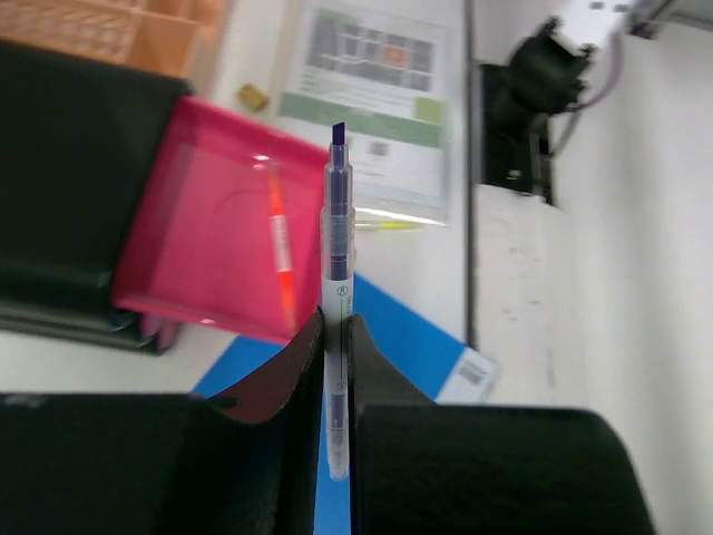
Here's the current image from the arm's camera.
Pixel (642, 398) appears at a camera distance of 51 centimeters.
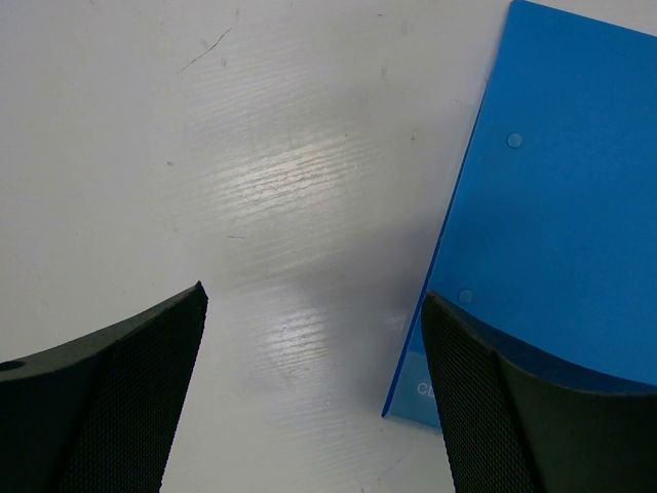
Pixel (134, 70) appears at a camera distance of 23 centimeters.
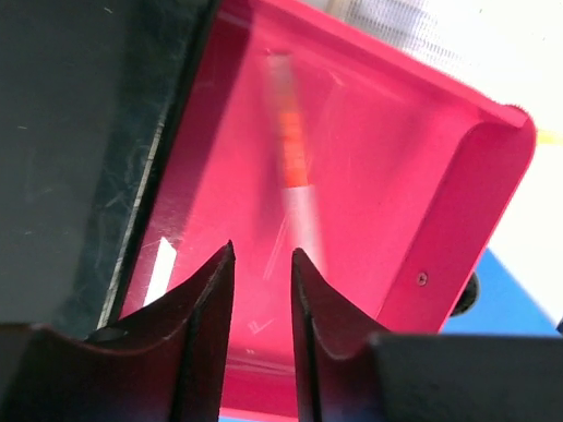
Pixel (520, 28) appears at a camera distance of 28 centimeters.
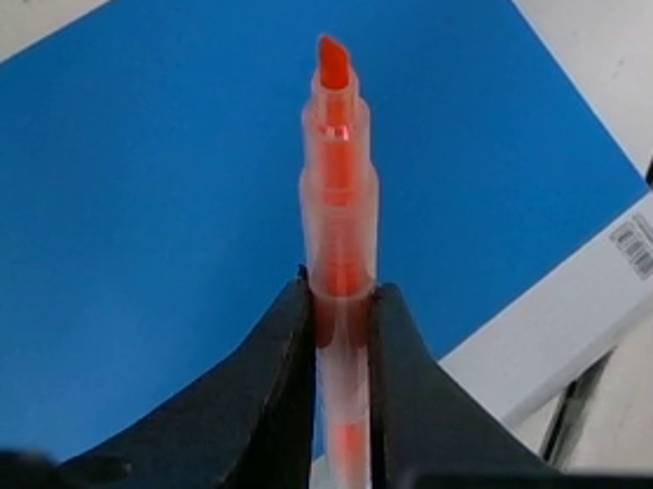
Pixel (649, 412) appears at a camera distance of 42 centimeters.
